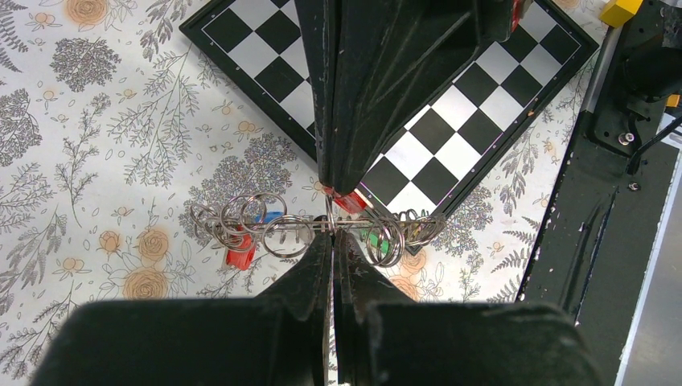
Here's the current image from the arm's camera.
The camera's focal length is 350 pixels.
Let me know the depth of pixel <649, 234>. 37.3 cm
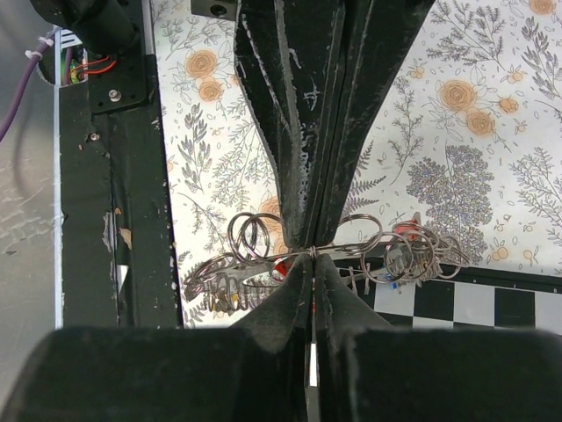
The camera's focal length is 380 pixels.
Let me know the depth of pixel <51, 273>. 42.4 cm
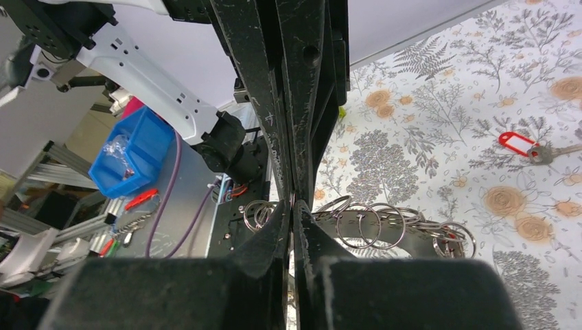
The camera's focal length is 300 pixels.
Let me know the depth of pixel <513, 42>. 46.3 cm
